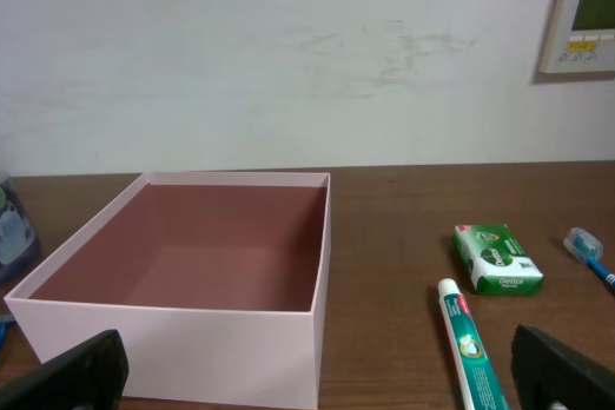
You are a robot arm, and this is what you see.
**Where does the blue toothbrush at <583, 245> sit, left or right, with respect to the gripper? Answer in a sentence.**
To bring the tool in line with the blue toothbrush at <583, 245>, nudge it right.

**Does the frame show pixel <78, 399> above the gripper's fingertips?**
No.

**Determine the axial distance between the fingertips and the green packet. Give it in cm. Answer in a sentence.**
Ignoring sideways offset, the green packet is ahead of the fingertips along the approach axis by 21.5 cm.

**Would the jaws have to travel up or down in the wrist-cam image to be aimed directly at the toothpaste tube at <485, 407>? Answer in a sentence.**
For pointing at the toothpaste tube at <485, 407>, the required shift in the wrist image is down.

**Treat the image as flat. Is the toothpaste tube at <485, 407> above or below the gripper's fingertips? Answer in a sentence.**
In the image, the toothpaste tube at <485, 407> is below the gripper's fingertips.

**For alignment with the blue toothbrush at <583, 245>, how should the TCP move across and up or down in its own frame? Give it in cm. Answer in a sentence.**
To line the gripper up with the blue toothbrush at <583, 245> in its own frame, it should move 28.0 cm to the right and 12.3 cm down.

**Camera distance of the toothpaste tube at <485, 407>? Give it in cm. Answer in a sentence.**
The toothpaste tube at <485, 407> is at a depth of 24.2 cm.

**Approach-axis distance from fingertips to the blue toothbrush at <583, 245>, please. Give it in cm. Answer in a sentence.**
Projected onto the approach axis, the distance from the fingertips to the blue toothbrush at <583, 245> comes to 26.9 cm.

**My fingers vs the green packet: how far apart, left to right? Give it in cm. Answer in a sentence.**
The lateral offset of the green packet from the gripper fingertips is 17.3 cm to the right.

